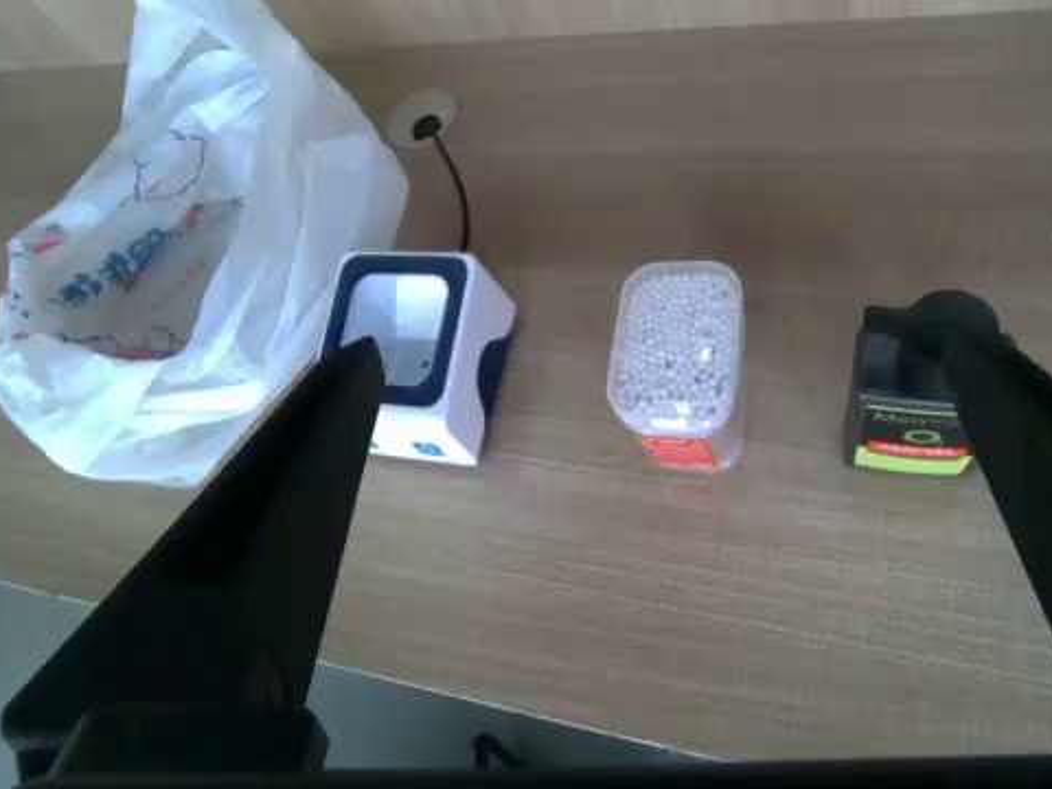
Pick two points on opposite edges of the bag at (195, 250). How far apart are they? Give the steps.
Real size ≈ 32.3 cm
Endpoints: (75, 472), (303, 52)
Size in the image = √((303 − 75)² + (472 − 52)²) = 478 px
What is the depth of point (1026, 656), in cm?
33.4
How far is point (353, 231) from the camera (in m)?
0.460
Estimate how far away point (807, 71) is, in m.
0.510
